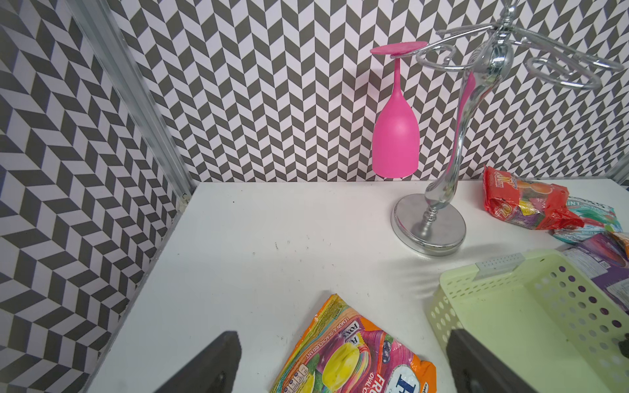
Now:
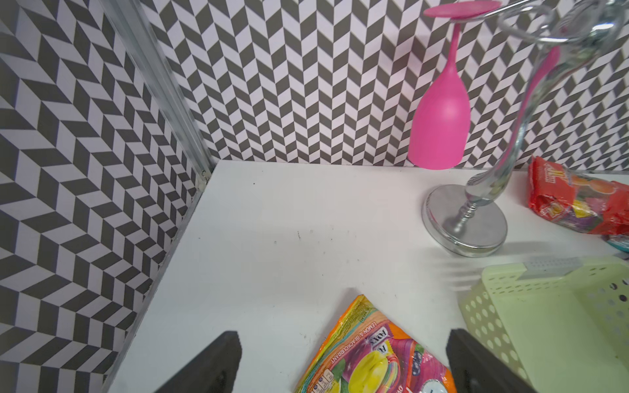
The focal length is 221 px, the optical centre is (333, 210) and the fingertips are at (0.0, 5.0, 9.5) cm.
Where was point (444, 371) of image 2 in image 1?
[412, 357]
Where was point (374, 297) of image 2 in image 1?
[347, 296]
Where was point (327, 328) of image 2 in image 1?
[303, 328]
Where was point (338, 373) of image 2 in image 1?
[312, 367]
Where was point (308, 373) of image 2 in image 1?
[285, 370]
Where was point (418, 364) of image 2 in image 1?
[388, 352]
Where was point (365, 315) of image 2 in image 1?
[338, 312]
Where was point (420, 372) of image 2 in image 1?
[390, 360]
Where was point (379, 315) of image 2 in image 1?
[351, 311]
